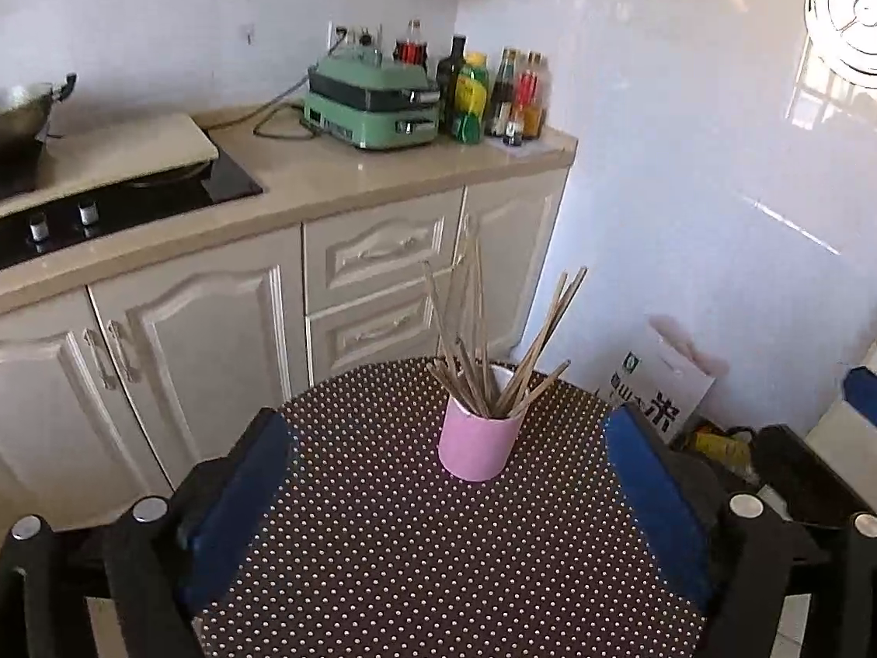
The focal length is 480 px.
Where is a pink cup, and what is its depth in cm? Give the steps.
Pixel: (473, 450)
Opposite edges: (441, 435), (511, 450)
Size in pixels = √((511 - 441)² + (450 - 435)²) = 72 px
Physical size ≈ 7.5 cm
Distance = focal length × physical size / size in pixels = 480 × 7.5 / 72 = 50.0 cm
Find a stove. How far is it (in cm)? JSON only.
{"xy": [46, 230], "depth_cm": 57.7}
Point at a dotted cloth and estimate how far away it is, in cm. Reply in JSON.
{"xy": [434, 640], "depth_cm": 33.8}
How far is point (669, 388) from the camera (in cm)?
106.6
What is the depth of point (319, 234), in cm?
86.6
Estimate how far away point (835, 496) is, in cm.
8.8
